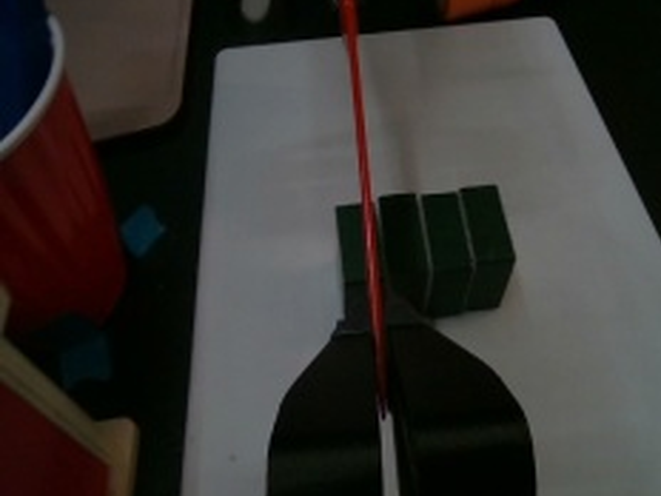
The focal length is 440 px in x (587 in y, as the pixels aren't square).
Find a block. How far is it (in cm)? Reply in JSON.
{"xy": [491, 240], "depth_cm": 21.4}
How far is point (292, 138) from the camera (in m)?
0.297
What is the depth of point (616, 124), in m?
0.301
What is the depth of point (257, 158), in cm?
28.9
